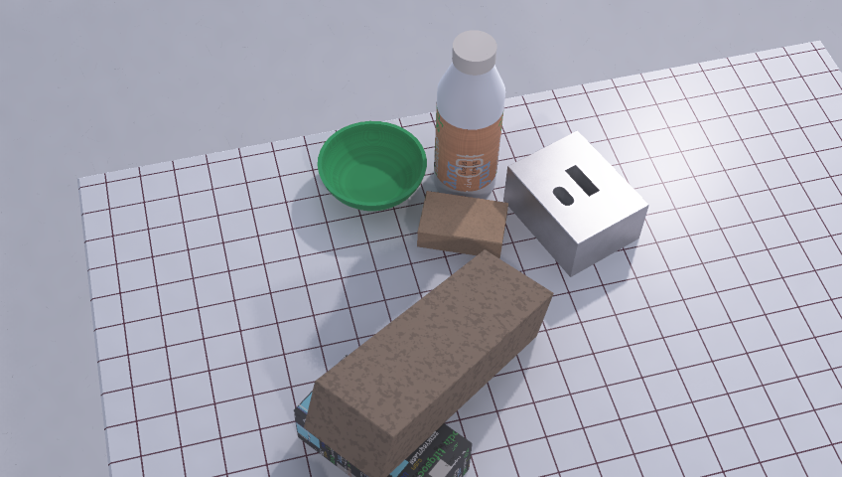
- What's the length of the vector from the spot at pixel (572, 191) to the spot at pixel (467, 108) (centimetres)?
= 10.4
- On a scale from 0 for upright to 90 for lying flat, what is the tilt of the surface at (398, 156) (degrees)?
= 43
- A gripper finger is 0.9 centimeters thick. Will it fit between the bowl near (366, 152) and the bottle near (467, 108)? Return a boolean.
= false
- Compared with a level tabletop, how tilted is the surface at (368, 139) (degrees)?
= 59
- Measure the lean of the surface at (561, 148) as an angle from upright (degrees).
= 90
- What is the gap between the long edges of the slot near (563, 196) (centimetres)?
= 1.0
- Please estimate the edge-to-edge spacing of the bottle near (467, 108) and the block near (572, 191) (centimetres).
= 1.2
